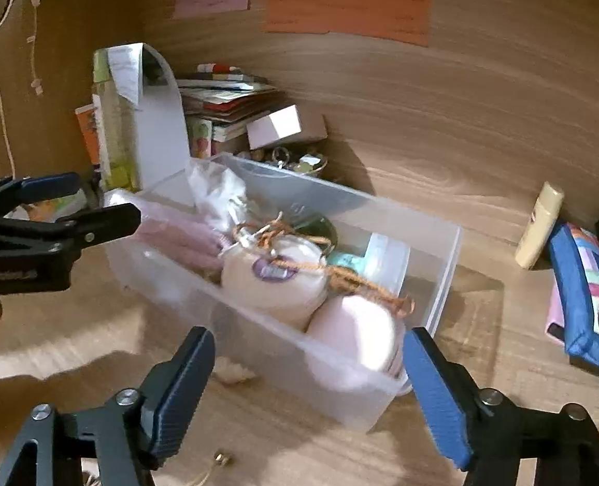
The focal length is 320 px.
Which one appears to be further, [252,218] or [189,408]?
[252,218]

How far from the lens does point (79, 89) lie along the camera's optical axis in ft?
1.209

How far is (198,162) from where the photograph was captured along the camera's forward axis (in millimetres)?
260

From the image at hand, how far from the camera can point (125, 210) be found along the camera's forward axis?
159 mm

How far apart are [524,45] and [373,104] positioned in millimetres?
197

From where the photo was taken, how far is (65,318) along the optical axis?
0.764 feet

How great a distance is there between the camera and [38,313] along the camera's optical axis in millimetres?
232

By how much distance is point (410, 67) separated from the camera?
1.004 ft

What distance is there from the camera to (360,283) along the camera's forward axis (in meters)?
0.182

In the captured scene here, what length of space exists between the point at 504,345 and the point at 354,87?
0.322 meters

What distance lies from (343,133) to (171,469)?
389mm

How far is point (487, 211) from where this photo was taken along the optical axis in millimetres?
343

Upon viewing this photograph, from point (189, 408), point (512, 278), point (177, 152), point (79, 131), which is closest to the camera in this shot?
point (189, 408)

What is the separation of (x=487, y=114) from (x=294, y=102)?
243 mm

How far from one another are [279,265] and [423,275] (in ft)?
0.513

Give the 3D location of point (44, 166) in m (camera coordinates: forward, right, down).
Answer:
(0.361, -0.387, -0.119)

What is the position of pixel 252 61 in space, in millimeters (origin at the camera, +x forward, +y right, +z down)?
(389, -66, -252)

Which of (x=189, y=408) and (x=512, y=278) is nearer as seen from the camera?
(x=189, y=408)

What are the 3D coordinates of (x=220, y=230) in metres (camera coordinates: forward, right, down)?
(0.262, -0.065, -0.011)

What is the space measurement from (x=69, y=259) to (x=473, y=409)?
15.4cm

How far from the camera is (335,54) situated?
0.338 metres

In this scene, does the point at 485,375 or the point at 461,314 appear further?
the point at 461,314

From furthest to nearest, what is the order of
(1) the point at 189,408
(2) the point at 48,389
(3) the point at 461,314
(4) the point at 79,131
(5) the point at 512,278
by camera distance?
(4) the point at 79,131 > (5) the point at 512,278 > (3) the point at 461,314 > (2) the point at 48,389 > (1) the point at 189,408
